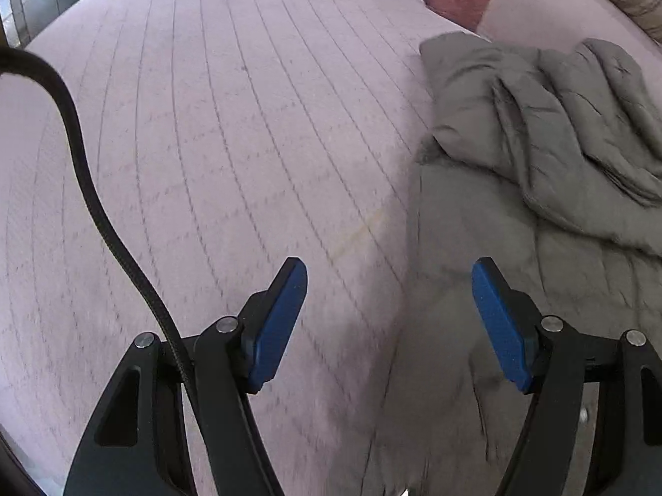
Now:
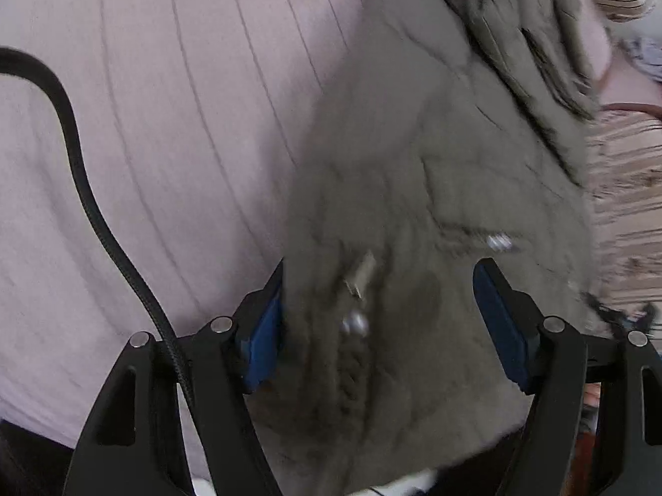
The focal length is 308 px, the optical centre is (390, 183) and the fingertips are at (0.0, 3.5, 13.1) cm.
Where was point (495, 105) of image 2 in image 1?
[573, 277]
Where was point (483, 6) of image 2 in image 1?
[533, 183]
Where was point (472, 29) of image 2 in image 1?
[530, 207]
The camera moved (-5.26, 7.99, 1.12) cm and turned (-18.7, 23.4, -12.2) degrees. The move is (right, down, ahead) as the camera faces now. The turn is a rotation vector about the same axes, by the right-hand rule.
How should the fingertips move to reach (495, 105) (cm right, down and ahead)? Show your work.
Match in image 1: (573, 277)
Lens distortion: too large to triangulate
Depth ≈ 24.1 cm
Right of the camera ≈ 8.7 cm
Down from the camera ≈ -6.5 cm
Offset = (right, down, depth) − fingertips = (8.7, -6.5, 24.1) − (0.0, 3.5, 13.1) = (8.7, -10.0, 11.0) cm
Between the fingers? no
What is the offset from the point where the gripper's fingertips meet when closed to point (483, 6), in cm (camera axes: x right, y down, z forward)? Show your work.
Match in image 1: (533, 183)
Lens distortion: too large to triangulate
Depth ≈ 22.5 cm
Right of the camera ≈ 8.0 cm
Down from the camera ≈ -15.3 cm
Offset = (right, down, depth) − fingertips = (8.0, -15.3, 22.5) − (0.0, 3.5, 13.1) = (8.0, -18.8, 9.4) cm
Between the fingers? no
